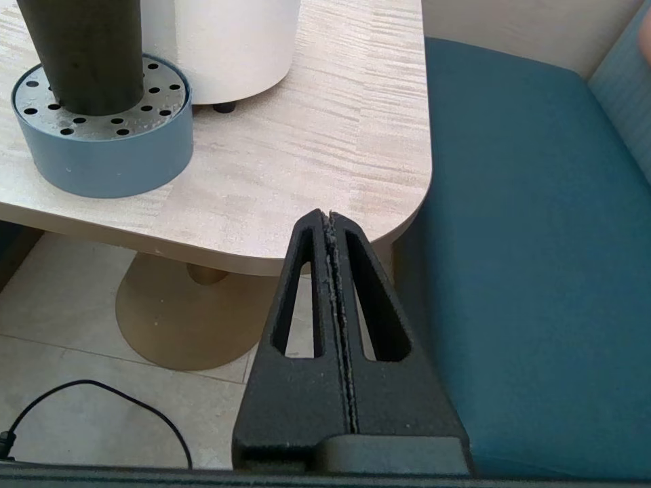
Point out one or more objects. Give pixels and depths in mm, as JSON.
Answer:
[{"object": "cup", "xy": [79, 47], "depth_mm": 247}, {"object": "drip tray", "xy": [104, 158], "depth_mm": 276}]

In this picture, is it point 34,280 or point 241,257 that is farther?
point 34,280

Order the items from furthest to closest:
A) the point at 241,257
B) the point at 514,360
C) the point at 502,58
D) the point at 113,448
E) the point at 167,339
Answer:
the point at 502,58 → the point at 167,339 → the point at 113,448 → the point at 514,360 → the point at 241,257

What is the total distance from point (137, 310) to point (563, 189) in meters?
1.001

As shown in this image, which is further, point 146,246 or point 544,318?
point 544,318

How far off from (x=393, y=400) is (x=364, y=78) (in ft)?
1.486

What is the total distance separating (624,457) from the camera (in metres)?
0.595

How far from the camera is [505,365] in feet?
2.107

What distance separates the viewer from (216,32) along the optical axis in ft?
1.080

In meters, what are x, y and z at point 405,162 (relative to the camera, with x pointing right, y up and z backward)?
(0.070, 0.072, -0.395)

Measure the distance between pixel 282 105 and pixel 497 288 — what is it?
1.622 feet

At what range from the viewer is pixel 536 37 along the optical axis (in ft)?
4.314

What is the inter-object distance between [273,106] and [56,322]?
0.897 m

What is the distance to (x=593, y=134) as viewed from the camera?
3.659 ft

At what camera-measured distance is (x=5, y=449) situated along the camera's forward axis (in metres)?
0.651

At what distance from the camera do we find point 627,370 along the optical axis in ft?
2.237

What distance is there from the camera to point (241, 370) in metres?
1.020

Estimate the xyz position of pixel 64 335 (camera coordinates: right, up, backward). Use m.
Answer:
(-0.621, -0.218, -0.978)
